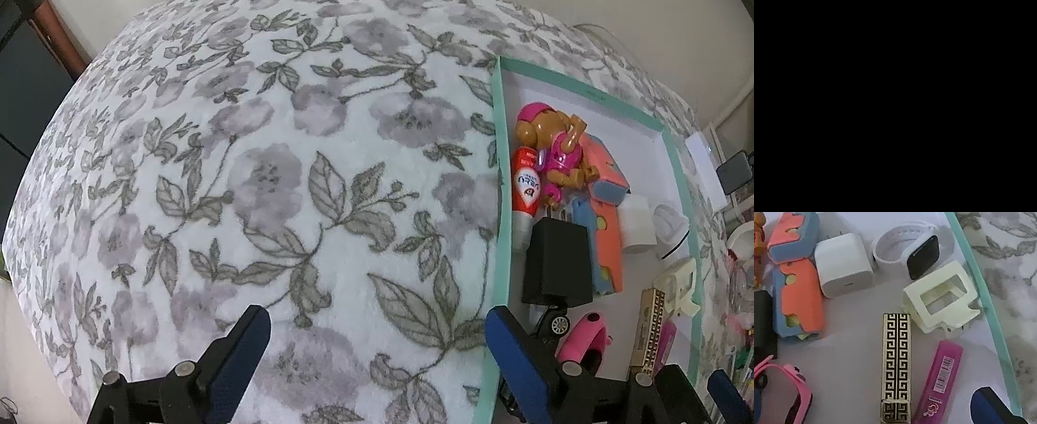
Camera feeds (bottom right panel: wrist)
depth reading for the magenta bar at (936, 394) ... 17 cm
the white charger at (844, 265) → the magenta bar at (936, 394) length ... 12 cm
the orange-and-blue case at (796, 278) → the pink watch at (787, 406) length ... 10 cm
